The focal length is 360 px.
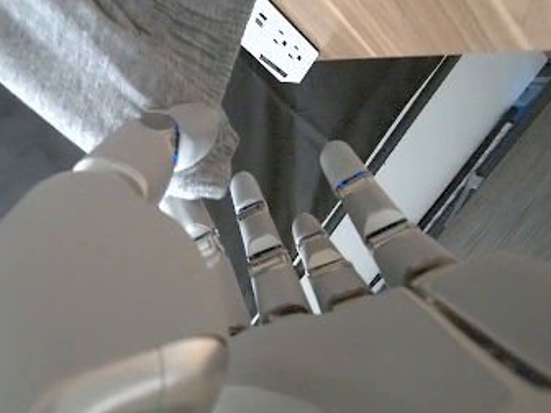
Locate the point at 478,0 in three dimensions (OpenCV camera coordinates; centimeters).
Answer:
(14.5, -14.2, 33.7)

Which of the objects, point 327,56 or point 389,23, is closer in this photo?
point 389,23

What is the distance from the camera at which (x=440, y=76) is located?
0.728m

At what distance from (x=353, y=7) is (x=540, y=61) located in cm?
184.4

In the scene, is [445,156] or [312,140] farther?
[445,156]

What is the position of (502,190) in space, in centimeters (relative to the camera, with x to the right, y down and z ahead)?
(85.6, -4.6, 173.5)

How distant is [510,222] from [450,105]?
0.485 meters

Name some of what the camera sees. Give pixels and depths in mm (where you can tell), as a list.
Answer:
- shorts [66, 18]
- adapter [281, 40]: 544 mm

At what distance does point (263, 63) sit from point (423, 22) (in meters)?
0.265

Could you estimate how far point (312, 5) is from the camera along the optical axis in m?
0.480

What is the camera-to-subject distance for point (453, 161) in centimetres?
186.3

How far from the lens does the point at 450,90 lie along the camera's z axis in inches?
69.08

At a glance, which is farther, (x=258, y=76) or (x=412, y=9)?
(x=258, y=76)

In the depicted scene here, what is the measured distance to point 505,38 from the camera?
0.356 meters

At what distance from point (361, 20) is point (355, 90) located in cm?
23.0

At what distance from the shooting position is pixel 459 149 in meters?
1.868

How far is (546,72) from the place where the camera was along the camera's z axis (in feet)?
6.478

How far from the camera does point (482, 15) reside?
347 mm
